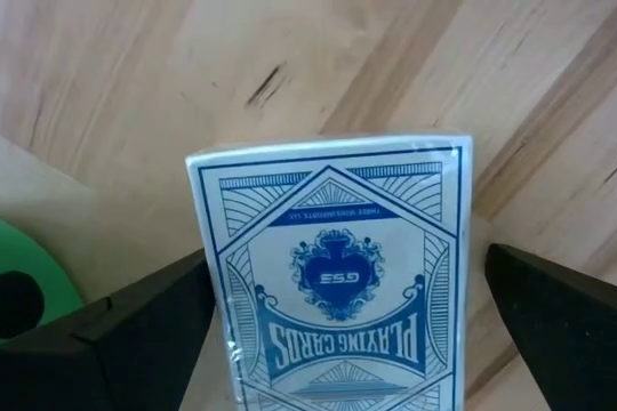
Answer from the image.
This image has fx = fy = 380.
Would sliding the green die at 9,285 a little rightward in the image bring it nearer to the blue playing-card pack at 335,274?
Yes.

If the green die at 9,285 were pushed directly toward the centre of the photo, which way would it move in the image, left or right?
Right.

